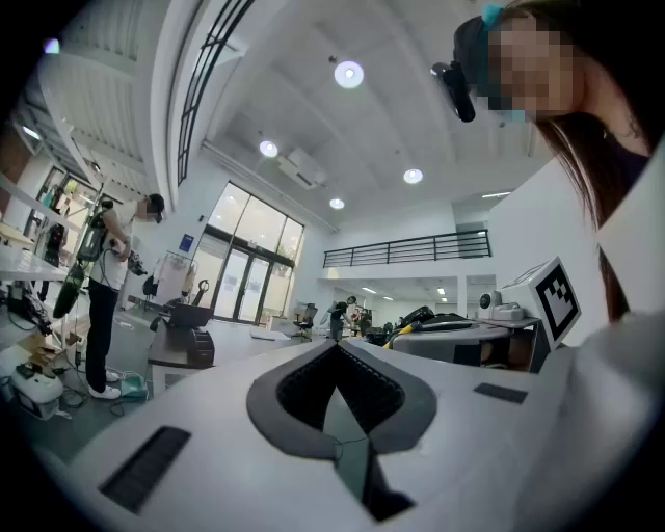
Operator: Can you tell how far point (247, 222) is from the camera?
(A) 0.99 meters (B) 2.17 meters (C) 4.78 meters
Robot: C
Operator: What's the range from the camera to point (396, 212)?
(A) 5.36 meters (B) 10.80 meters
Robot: A
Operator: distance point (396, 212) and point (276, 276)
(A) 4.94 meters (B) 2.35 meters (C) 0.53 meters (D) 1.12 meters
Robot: A
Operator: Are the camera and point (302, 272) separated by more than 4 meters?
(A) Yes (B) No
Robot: A
